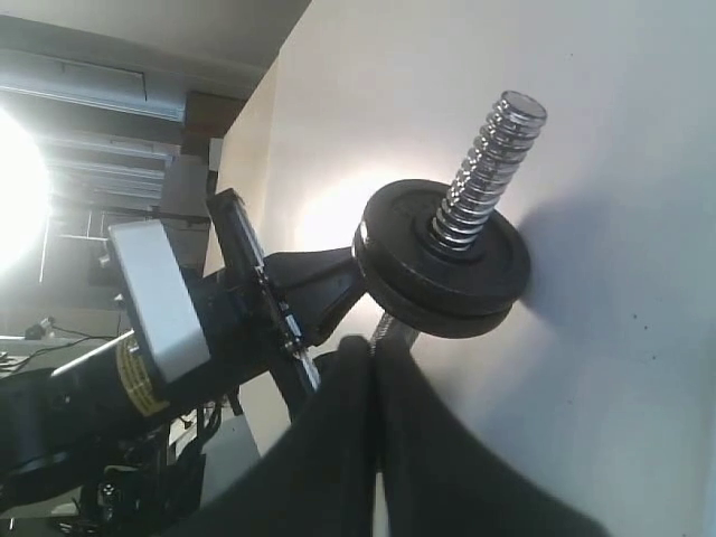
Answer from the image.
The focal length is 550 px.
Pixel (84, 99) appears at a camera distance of 2.89m.
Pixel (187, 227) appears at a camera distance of 2.43m.
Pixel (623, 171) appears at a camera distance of 0.25m.
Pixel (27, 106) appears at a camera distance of 3.10m.
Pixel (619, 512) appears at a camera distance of 0.22m.
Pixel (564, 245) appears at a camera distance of 0.27m.
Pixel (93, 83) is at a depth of 2.69m.
